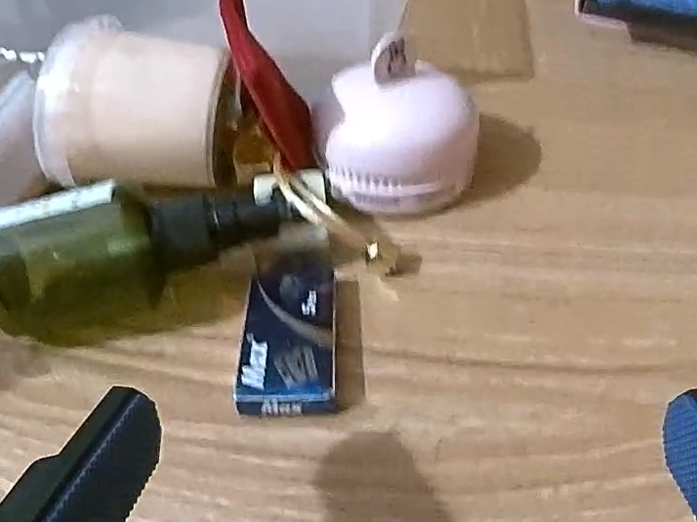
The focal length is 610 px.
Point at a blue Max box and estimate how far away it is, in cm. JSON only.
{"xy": [291, 344], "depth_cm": 16.5}
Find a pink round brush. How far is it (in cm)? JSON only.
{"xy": [399, 144], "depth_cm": 19.8}
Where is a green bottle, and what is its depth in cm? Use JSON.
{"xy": [77, 257], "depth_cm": 15.1}
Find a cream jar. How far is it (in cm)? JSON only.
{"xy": [136, 115], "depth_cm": 18.8}
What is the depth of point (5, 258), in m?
0.145
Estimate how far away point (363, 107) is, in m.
0.201
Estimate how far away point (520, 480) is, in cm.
14.2
